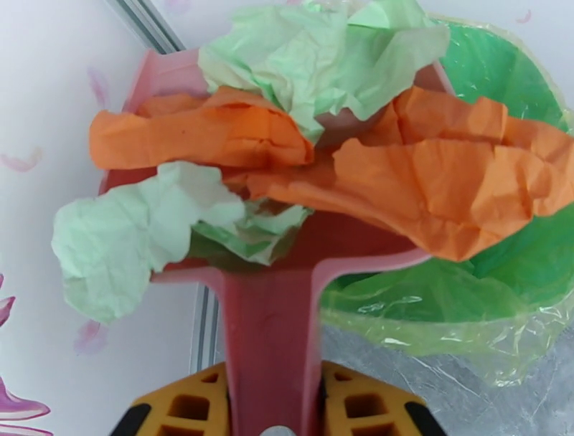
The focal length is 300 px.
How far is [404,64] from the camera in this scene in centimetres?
7.8

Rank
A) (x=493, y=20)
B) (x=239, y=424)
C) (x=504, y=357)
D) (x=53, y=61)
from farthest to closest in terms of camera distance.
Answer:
1. (x=493, y=20)
2. (x=53, y=61)
3. (x=504, y=357)
4. (x=239, y=424)

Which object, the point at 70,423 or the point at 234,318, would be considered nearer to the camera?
the point at 234,318

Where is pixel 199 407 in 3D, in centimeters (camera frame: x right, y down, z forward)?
(-2.2, 5.1, 7.0)

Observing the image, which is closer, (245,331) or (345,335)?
(245,331)

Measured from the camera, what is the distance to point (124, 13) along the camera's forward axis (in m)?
0.277

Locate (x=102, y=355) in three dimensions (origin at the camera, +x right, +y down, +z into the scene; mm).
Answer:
(-211, 154, 282)

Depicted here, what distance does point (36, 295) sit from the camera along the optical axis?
21.2 cm

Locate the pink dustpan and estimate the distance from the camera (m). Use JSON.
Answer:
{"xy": [269, 315], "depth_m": 0.068}

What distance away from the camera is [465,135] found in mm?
67

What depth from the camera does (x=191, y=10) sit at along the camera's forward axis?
31.9 cm

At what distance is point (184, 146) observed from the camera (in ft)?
0.261

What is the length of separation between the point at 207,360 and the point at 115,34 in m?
0.472

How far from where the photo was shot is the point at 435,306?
0.113 meters

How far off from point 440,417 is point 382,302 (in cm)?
31.6

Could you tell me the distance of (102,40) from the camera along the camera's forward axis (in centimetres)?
26.4

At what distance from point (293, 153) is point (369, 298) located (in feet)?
0.243

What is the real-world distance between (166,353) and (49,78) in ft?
1.278
